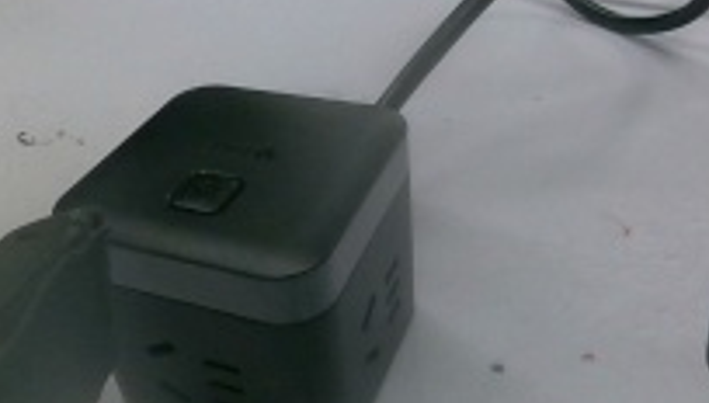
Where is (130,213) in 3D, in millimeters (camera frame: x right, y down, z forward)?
(-43, 2, 145)

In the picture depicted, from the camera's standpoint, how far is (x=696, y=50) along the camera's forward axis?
0.30 m

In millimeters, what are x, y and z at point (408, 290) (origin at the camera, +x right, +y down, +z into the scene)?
(13, 22, 187)

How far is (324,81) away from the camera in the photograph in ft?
0.99

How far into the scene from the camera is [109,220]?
0.14 metres

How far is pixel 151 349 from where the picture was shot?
0.515 feet

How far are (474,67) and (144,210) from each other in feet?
0.62

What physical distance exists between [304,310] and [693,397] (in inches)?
3.81

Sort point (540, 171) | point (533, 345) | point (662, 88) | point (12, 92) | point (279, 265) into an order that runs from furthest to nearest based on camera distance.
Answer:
point (12, 92)
point (662, 88)
point (540, 171)
point (533, 345)
point (279, 265)

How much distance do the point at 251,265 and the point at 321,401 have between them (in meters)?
0.04

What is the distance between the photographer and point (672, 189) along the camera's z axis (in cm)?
23.3

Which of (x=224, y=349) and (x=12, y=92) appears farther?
(x=12, y=92)

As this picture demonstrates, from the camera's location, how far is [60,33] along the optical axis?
0.36 meters

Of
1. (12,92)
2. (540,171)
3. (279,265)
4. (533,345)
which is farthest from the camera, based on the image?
(12,92)

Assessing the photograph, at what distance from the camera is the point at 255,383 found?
15.0 cm

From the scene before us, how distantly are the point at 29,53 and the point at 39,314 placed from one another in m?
0.30

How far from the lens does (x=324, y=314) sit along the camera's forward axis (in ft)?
0.45

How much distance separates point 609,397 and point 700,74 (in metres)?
0.16

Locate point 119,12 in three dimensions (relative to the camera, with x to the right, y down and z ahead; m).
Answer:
(-0.118, -0.095, 0.377)

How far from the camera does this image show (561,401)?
0.17m

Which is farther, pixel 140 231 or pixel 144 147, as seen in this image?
pixel 144 147

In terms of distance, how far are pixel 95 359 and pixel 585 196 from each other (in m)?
0.18

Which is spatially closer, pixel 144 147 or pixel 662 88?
pixel 144 147
